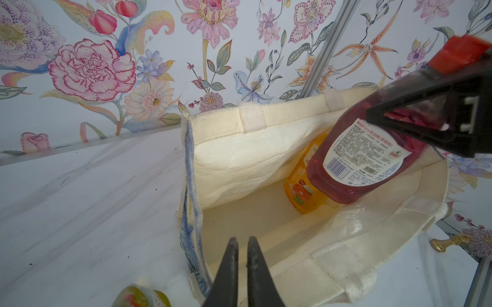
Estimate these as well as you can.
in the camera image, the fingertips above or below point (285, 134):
Below.
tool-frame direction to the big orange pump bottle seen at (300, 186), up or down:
Down.
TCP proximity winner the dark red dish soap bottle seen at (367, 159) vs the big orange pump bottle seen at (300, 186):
The dark red dish soap bottle.
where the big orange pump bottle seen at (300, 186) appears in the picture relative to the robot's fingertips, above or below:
Above.
